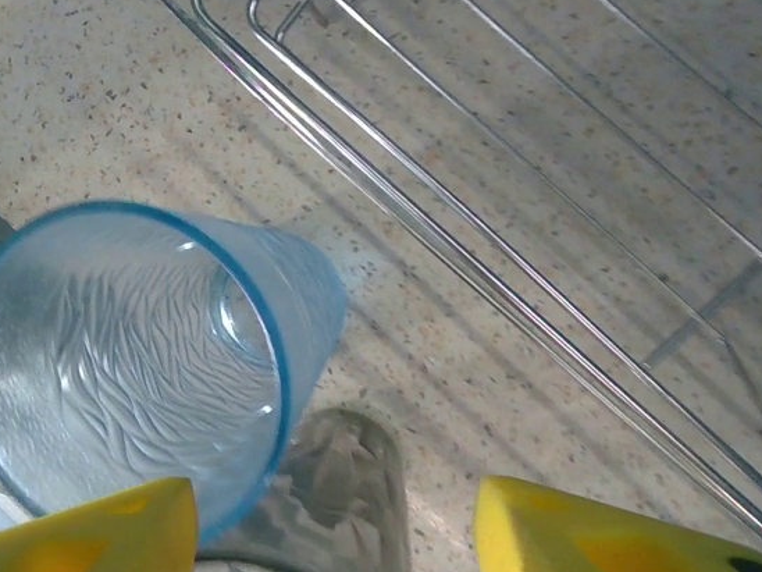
<question>If the camera had to dodge the blue cup near (143,344), which way should it dodge, right or left?
a: left
b: right</question>
<answer>b</answer>
<question>With 12 o'clock as straight ahead, which is closer to the direction of the rack near (662,206) for a viewer in front of the camera looking back at it: 9 o'clock or 3 o'clock?
a: 3 o'clock
b: 9 o'clock</question>
<answer>b</answer>
